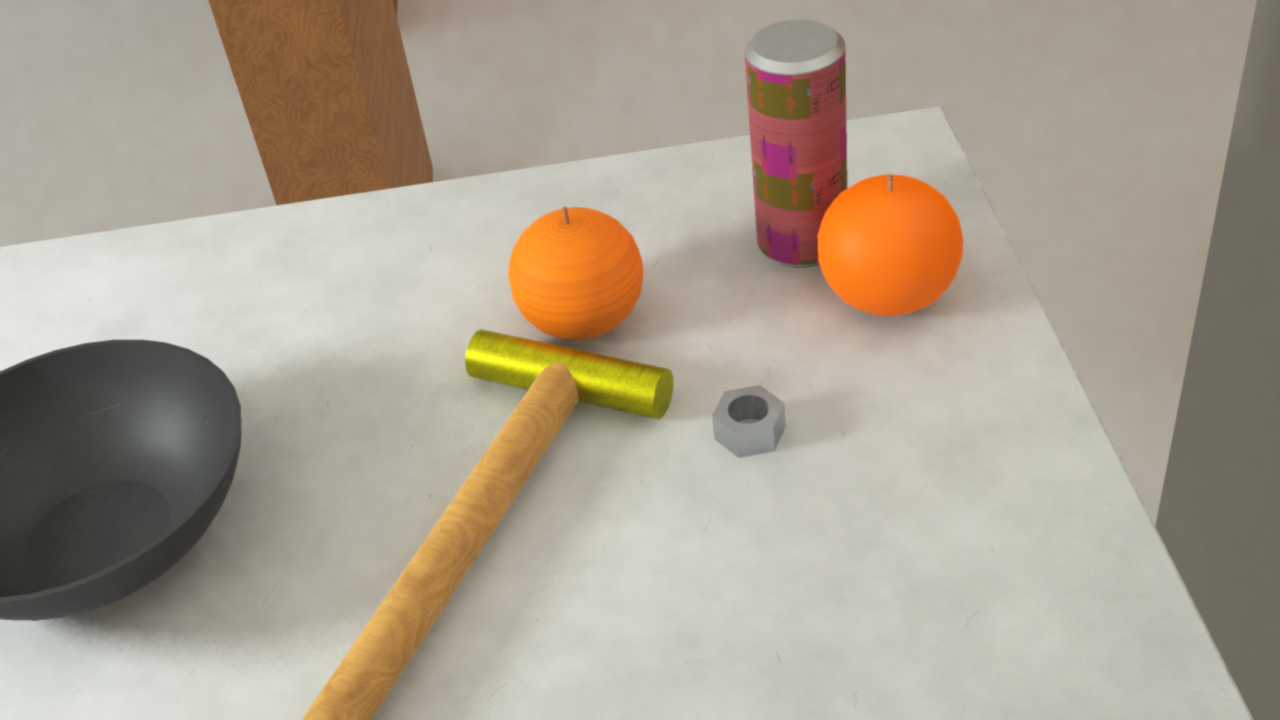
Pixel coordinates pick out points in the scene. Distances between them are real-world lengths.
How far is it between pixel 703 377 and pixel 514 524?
0.444ft

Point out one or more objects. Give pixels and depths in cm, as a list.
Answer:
- hammer [484,500]: 68.6 cm
- can [796,134]: 76.6 cm

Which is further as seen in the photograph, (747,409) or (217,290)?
(217,290)

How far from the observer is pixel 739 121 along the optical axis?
8.569 ft

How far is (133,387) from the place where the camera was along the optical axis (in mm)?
760

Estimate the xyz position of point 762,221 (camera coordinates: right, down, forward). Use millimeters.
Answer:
(70, -79, 820)

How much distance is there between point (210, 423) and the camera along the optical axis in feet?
2.424

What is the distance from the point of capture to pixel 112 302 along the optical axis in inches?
34.51

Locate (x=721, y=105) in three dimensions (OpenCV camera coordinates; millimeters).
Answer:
(150, -469, 2659)

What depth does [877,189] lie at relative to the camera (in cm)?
75.8

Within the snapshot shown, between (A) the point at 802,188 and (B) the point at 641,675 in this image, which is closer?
(B) the point at 641,675

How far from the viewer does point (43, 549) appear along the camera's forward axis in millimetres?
720

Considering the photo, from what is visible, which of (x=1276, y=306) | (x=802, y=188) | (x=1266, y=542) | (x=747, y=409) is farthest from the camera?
(x=1266, y=542)

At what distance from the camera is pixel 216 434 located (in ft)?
2.406

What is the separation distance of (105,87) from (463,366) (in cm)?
245.2

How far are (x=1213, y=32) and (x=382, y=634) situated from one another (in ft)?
8.074

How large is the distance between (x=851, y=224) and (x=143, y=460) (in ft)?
1.283

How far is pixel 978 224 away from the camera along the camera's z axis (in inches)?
33.19
